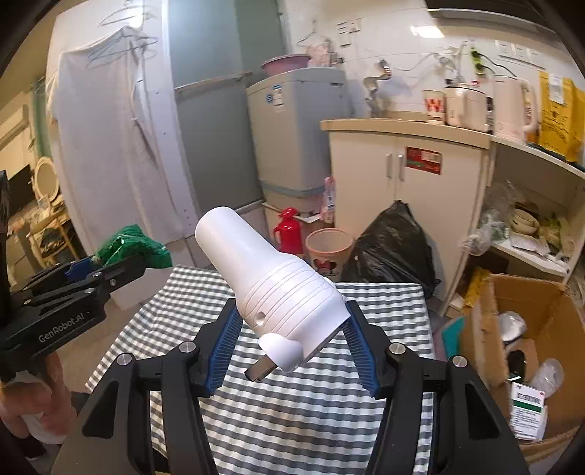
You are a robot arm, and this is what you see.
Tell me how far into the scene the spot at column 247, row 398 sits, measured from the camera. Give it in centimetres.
The camera is 25.7cm from the spot at column 247, row 398.
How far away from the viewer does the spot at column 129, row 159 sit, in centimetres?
Depth: 86.6cm.
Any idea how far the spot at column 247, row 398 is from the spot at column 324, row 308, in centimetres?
25.9cm
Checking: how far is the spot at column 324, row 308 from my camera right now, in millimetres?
92mm or so.
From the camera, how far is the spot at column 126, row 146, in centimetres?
I'd say 83.1cm.
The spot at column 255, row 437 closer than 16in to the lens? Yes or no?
yes
